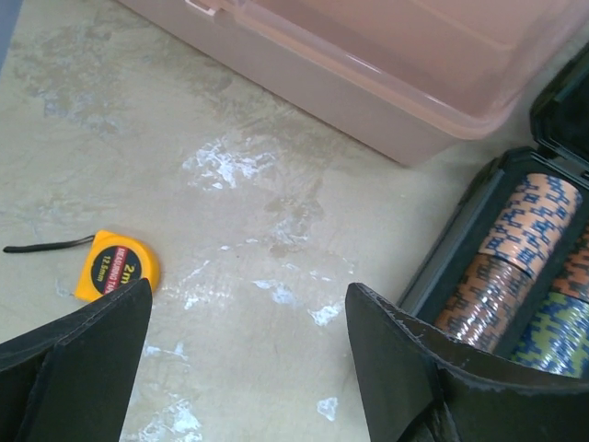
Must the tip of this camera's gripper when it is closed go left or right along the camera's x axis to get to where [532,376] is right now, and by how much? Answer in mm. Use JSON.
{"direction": "right", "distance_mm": 58}

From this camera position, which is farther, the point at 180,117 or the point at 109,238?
the point at 180,117

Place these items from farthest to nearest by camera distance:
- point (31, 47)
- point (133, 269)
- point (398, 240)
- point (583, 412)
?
point (31, 47) > point (398, 240) > point (133, 269) > point (583, 412)

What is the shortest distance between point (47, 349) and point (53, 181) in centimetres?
30.1

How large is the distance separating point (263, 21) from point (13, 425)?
23.1 centimetres

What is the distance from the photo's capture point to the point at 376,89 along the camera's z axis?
23.1cm

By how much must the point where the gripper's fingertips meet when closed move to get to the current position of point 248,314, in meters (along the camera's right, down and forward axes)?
(-0.020, 0.049, 0.166)

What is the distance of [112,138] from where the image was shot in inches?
13.23

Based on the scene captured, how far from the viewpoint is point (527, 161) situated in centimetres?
29.0

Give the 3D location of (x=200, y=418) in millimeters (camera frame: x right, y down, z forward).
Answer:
(-73, 152, 297)

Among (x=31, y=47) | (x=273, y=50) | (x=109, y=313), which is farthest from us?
(x=31, y=47)

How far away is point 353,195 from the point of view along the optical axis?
1.097ft

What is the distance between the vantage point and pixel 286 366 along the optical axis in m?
0.307

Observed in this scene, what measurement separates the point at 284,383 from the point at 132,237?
0.170 m

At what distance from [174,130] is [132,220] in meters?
0.086

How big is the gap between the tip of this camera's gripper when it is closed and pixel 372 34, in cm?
14.5

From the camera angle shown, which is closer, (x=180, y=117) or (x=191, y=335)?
(x=191, y=335)

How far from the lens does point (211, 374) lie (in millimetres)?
303

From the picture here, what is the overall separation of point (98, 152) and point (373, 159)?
0.237 m

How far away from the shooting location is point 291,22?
22.7 centimetres

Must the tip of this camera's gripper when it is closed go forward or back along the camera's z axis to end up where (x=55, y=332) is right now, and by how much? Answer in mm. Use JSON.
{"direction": "back", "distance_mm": 59}

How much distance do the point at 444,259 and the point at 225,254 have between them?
16.5cm

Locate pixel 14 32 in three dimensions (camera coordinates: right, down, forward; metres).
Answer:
(-0.264, -0.177, 0.352)

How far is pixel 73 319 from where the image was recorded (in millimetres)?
96

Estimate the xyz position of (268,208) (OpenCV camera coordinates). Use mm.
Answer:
(-22, -10, 330)

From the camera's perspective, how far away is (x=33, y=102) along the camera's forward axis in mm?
340

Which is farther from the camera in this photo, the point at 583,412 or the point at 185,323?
the point at 185,323
